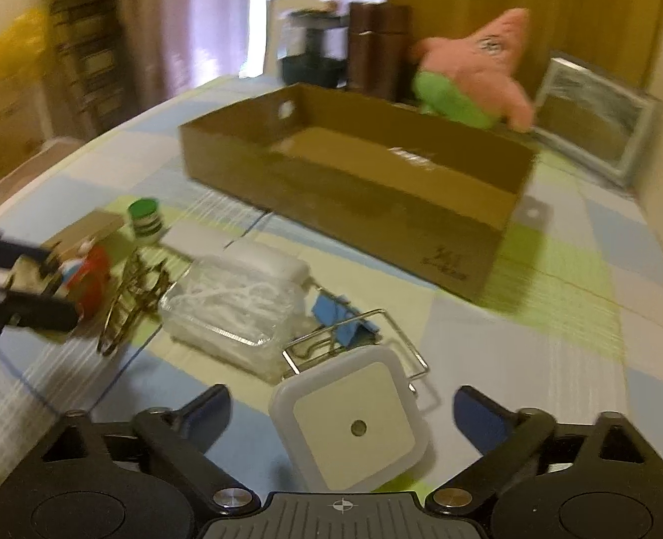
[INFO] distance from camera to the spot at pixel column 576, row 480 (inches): 2.0
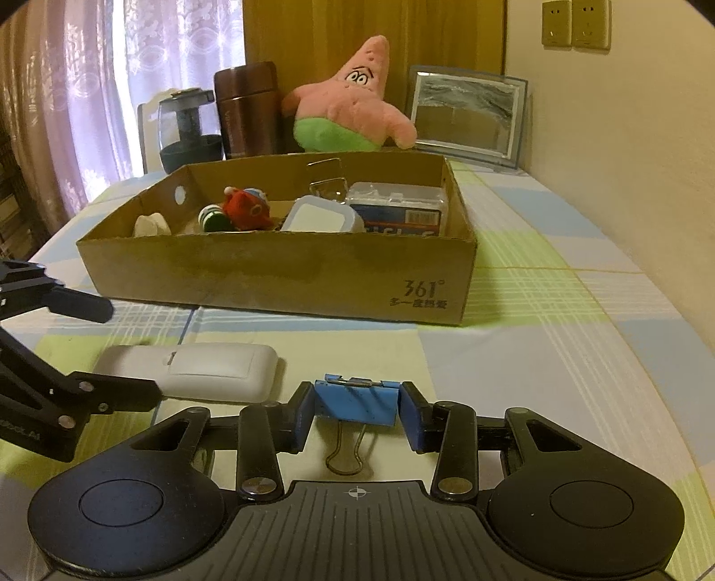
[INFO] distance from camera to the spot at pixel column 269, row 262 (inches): 8.2
